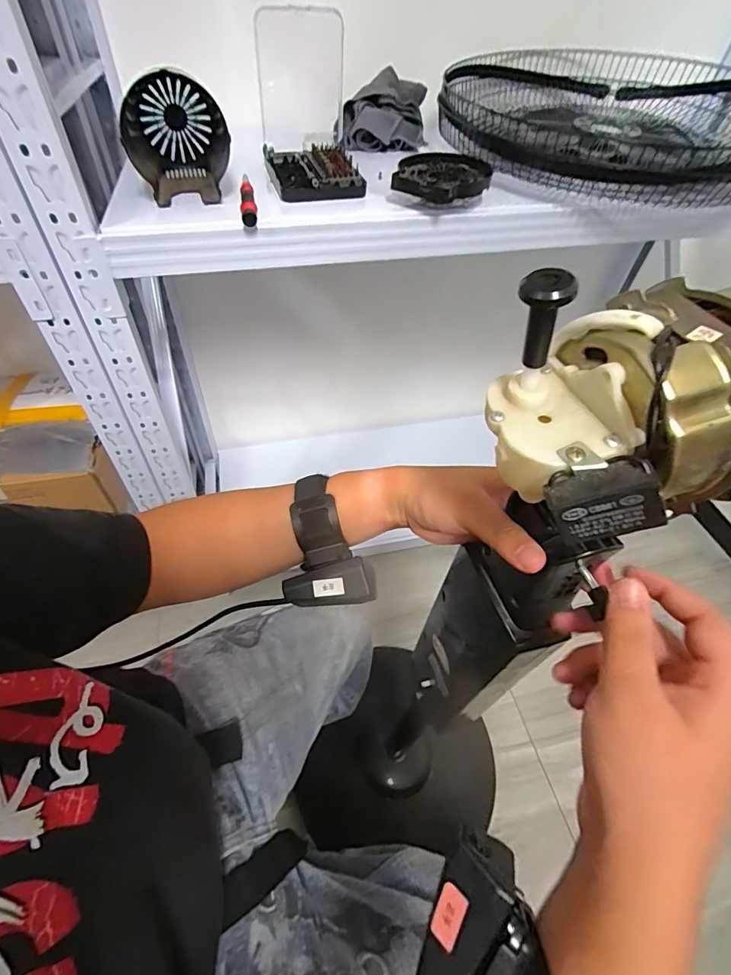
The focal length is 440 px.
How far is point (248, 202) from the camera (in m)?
0.504
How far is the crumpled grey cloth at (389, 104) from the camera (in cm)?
70.3
